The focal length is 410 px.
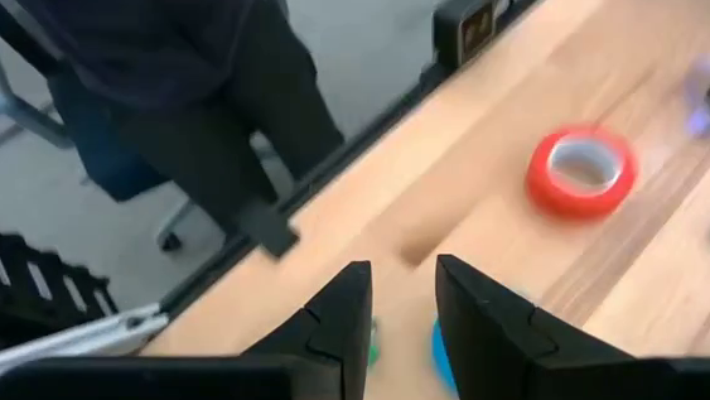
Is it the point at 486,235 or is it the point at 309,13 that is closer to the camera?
the point at 486,235

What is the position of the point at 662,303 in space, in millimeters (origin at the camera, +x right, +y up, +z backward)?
(176, -59, -227)

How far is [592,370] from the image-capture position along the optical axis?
0.142ft

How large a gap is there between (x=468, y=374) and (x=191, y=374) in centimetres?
6.1

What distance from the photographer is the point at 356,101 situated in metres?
1.353

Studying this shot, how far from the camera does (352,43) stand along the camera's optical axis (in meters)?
1.502

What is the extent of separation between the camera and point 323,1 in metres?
1.661

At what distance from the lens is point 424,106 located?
32.9 cm

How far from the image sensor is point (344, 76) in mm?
1422

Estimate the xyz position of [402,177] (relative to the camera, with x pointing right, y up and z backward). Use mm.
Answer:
(35, 17, -300)

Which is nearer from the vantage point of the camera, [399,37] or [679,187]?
[679,187]

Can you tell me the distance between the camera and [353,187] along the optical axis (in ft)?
0.998

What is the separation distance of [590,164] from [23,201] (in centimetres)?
172.7

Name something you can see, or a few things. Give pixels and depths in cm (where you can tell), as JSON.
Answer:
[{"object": "red tape", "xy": [583, 172], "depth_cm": 26.9}, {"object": "blue tape", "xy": [440, 350]}]

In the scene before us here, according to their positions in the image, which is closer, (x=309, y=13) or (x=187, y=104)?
(x=187, y=104)

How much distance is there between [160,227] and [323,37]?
2.939ft

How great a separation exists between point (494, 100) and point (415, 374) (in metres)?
0.212

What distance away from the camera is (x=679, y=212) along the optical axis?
24.9 centimetres
